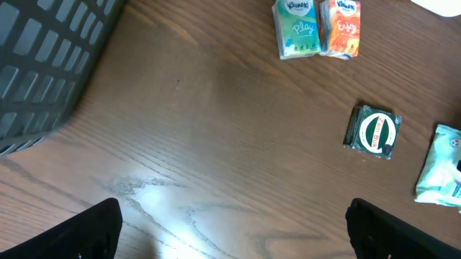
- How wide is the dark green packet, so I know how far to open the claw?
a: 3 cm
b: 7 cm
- b
